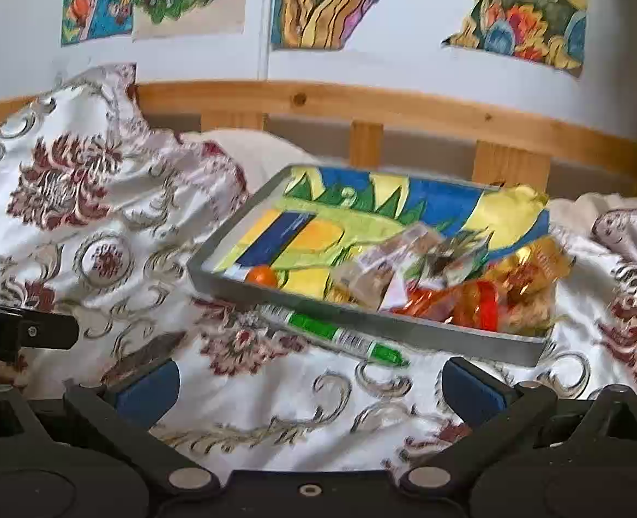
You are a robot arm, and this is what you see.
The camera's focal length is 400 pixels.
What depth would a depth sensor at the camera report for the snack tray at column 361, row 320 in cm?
34.2 cm
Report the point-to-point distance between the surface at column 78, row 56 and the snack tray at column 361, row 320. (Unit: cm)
86.9 cm
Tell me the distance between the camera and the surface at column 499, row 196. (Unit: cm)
47.2 cm
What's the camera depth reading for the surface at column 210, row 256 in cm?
43.9 cm
